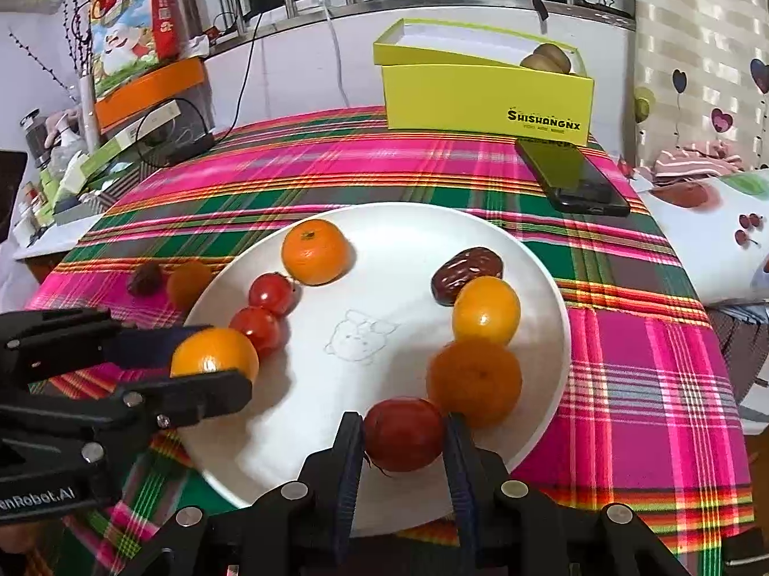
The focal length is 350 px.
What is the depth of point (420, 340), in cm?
17.4
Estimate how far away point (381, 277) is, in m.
0.206
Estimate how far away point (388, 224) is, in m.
0.218
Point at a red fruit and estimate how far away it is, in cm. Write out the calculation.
Pixel: (403, 429)
Edges: (364, 434), (443, 434)
Apparent span = 443 - 364 = 79 px
Real span: about 2.6 cm
Depth = focal length * real span / apparent span = 350 * 2.6 / 79 = 11.5 cm
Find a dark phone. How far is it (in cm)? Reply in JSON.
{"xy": [572, 183], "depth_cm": 26.8}
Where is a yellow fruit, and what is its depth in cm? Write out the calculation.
Pixel: (486, 310)
Edges: (454, 305), (520, 313)
Apparent span = sqrt((520 - 454)^2 + (313 - 305)^2) = 66 px
Real span: about 3.0 cm
Depth = focal length * real span / apparent span = 350 * 3.0 / 66 = 15.9 cm
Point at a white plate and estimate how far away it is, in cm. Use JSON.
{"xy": [365, 333], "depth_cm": 18.0}
